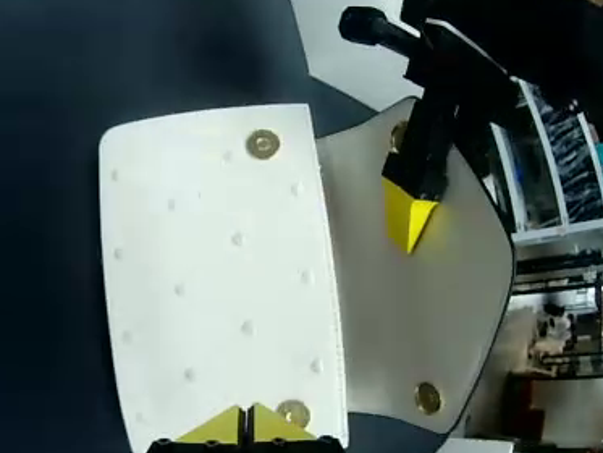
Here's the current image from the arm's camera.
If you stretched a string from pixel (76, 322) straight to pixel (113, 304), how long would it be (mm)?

39

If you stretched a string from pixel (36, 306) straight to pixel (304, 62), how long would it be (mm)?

411

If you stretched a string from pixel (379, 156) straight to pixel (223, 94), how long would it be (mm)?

178

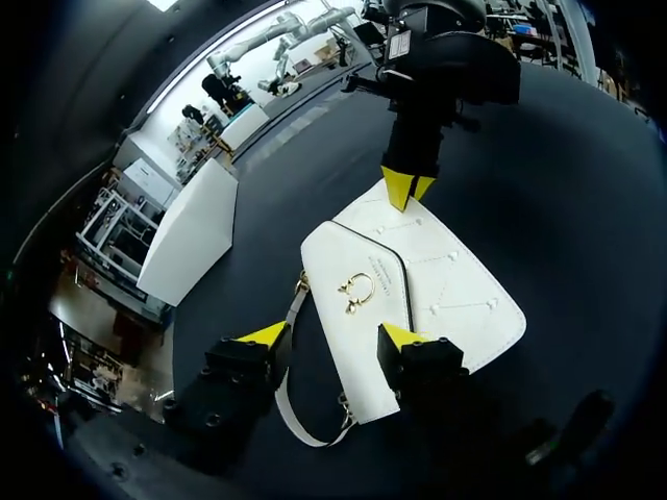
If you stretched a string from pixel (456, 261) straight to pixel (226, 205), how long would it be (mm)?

596

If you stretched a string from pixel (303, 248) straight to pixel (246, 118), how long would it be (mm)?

1430

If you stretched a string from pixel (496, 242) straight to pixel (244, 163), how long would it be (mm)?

980

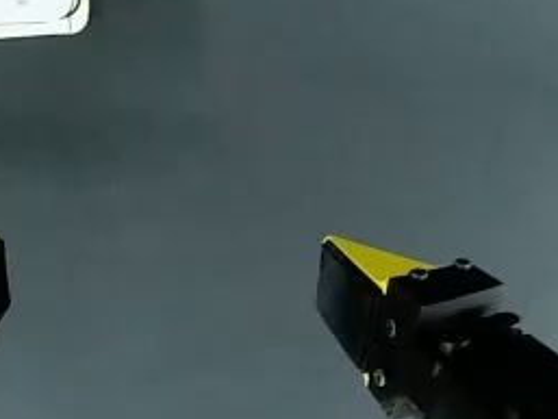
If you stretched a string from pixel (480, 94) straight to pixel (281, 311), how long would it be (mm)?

242

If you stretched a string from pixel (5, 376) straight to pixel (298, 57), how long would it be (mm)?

359

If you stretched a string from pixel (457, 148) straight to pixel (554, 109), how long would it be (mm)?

134

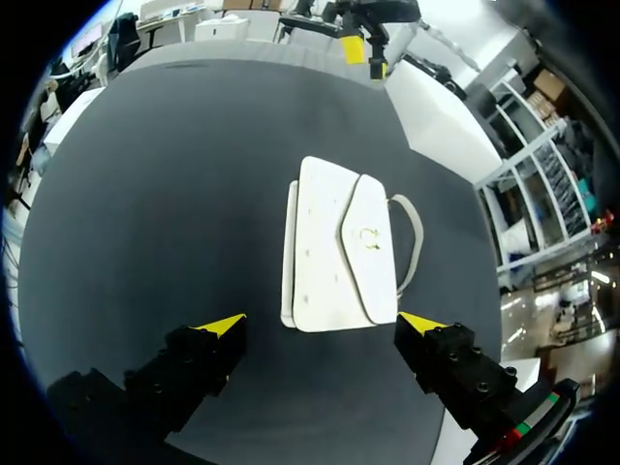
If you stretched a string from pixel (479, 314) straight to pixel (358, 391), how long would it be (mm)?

349

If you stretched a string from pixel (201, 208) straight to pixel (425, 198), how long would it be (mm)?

420

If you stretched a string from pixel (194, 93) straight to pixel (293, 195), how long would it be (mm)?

349

